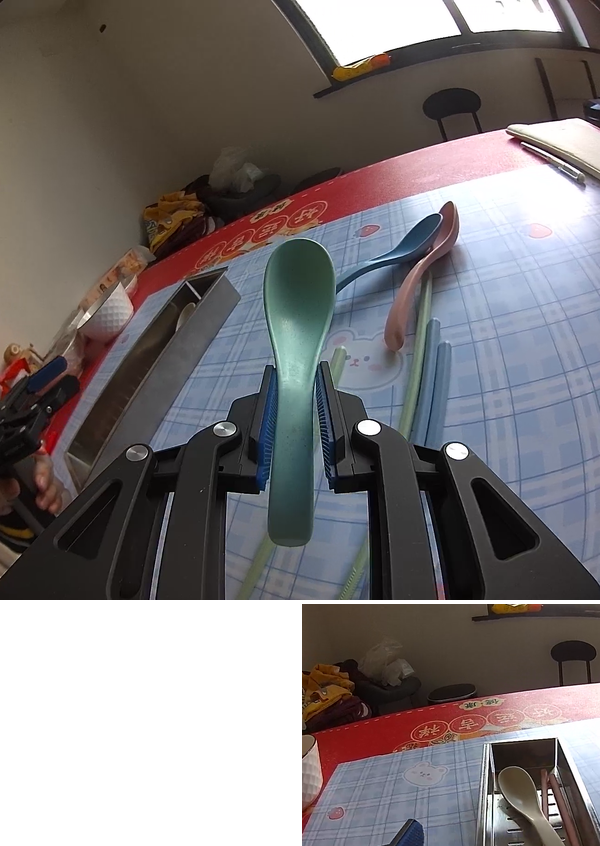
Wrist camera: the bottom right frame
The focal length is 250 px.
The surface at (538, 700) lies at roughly 518 mm from the camera.
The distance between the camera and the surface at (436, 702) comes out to 1093 mm.
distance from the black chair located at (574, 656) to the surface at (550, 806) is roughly 1147 mm
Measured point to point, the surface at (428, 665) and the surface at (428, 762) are 958 mm apart.
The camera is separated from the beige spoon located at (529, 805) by 223 mm.
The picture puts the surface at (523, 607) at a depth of 1127 mm.
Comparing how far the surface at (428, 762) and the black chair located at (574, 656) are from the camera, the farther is the black chair located at (574, 656).
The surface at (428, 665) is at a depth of 1249 mm.
